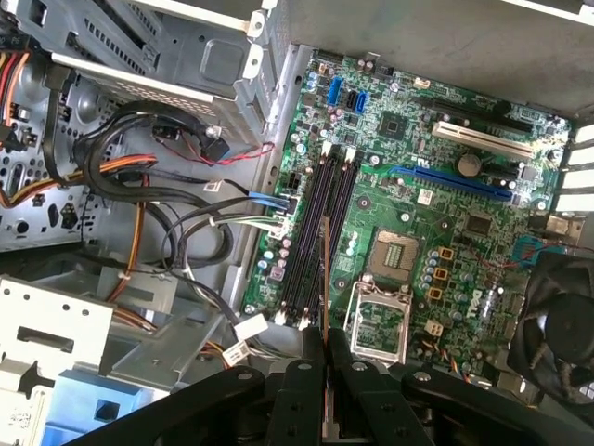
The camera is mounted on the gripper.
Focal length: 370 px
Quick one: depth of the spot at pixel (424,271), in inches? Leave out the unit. 12.9
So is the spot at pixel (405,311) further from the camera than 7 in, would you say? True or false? True
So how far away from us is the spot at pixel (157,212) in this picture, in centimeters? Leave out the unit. 29.9
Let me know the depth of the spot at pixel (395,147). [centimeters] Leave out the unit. 32.2
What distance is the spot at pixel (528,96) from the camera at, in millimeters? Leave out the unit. 309
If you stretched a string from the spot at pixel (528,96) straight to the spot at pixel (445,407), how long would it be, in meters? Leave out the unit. 0.307
